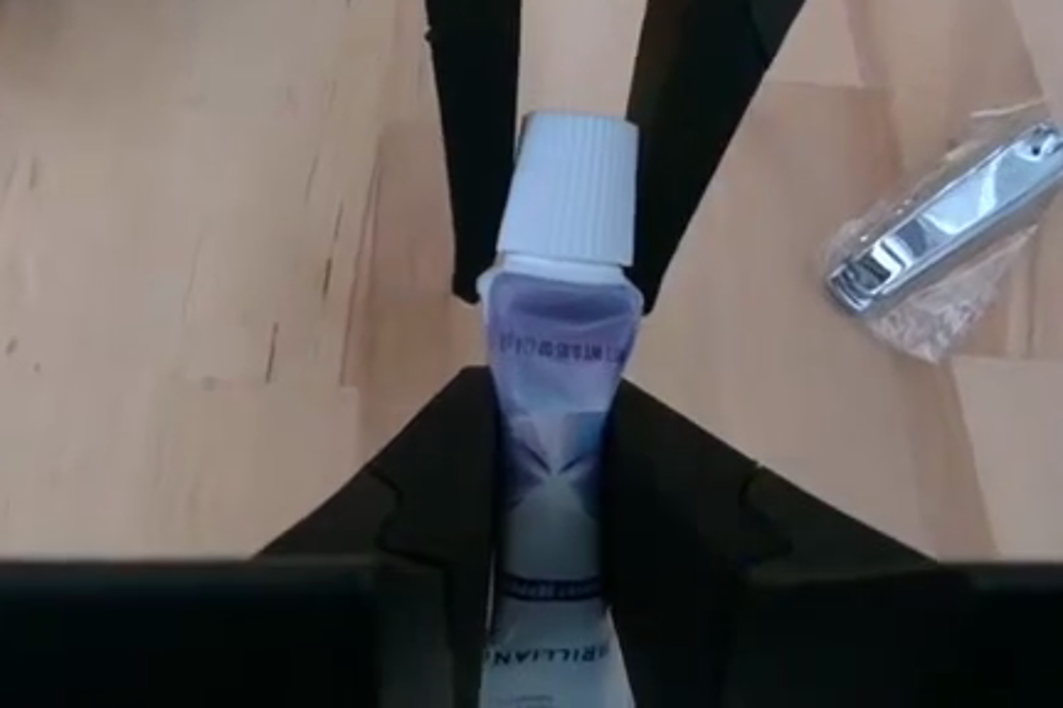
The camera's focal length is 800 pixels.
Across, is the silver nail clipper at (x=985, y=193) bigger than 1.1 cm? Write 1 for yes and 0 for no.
1

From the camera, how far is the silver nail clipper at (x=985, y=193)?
It's roughly 200 mm from the lens.

